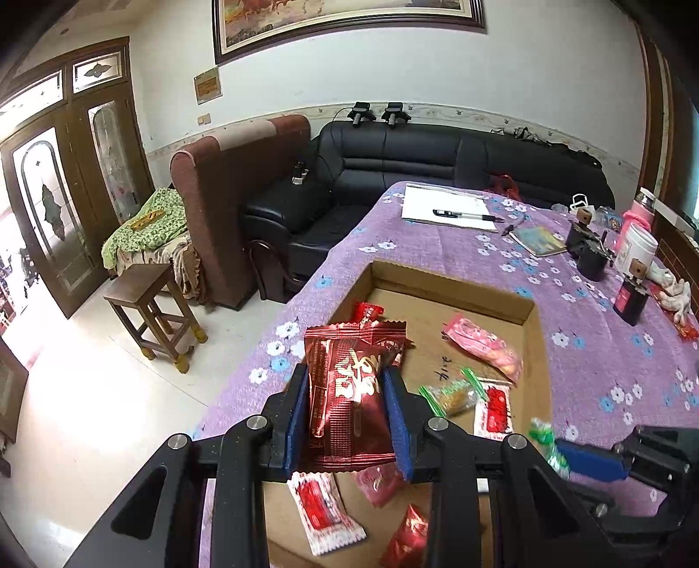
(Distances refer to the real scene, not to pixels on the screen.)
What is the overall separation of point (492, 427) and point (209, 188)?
1224 mm

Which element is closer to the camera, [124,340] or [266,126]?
[266,126]

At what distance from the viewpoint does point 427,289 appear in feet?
0.98

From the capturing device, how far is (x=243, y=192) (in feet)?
3.86

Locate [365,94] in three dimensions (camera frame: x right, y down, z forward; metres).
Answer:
(0.121, -1.283, 1.294)

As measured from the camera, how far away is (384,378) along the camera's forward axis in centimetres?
10.9

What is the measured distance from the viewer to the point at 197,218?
1048 mm

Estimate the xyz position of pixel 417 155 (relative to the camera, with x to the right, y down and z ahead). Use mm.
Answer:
(380, -769, 1231)

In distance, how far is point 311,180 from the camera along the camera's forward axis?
4.658 ft

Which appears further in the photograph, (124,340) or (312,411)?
(124,340)

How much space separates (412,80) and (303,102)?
2.411ft

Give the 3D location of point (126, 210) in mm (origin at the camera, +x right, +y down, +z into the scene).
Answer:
(-2373, -981, 2050)

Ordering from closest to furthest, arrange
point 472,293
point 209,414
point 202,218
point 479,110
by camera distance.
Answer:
point 209,414 < point 472,293 < point 202,218 < point 479,110

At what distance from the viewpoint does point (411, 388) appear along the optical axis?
0.22 m

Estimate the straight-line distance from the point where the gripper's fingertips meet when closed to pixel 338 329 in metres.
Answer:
0.02

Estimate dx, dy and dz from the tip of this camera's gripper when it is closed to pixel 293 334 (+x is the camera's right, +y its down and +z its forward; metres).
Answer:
(-0.053, -0.001, 0.142)

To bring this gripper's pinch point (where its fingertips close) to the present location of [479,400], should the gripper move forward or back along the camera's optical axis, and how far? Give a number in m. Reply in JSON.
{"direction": "forward", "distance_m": 0.065}

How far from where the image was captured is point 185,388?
3.523 ft

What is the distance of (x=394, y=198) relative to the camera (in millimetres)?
546

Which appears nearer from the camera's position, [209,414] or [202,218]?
[209,414]

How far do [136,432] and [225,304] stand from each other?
882 mm

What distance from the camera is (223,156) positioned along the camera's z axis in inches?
38.24

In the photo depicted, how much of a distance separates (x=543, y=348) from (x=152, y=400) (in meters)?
1.48

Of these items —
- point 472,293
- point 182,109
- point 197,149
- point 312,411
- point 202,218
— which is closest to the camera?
point 312,411

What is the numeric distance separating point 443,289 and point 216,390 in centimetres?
112.7

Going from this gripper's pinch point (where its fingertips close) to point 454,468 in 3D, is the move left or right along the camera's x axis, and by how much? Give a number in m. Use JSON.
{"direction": "right", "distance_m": 0.029}

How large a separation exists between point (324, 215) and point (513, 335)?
1.24 m
